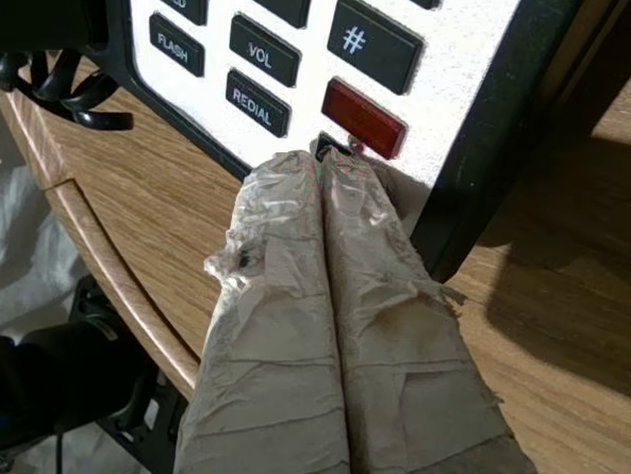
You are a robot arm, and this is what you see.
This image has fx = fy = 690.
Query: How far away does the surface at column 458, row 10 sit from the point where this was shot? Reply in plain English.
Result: Looking through the camera, the surface at column 458, row 10 is about 85 millimetres away.
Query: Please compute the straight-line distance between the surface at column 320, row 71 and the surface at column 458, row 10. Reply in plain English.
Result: A straight line from the surface at column 320, row 71 to the surface at column 458, row 10 would be 28 millimetres long.
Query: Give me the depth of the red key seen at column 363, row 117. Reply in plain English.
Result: The camera sees the red key seen at column 363, row 117 at a depth of 107 millimetres.
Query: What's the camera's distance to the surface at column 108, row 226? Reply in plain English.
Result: The distance between the lens and the surface at column 108, row 226 is 259 millimetres.
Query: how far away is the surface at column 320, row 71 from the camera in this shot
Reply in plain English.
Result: In this image, the depth of the surface at column 320, row 71 is roughly 108 millimetres.
